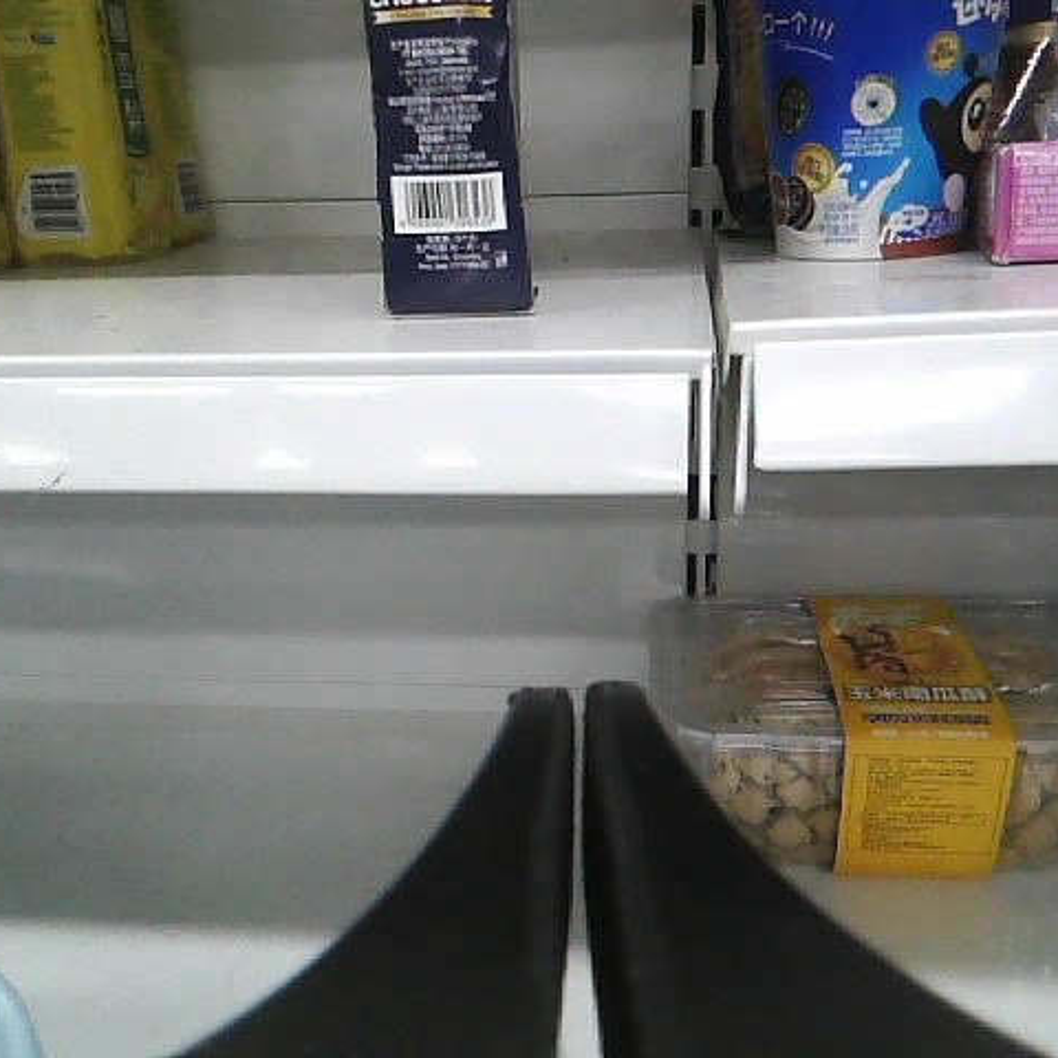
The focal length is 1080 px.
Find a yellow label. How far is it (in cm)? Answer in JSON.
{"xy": [929, 737], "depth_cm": 47.2}
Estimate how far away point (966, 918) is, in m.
0.491
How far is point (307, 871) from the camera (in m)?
0.547
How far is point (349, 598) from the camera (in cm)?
66.7
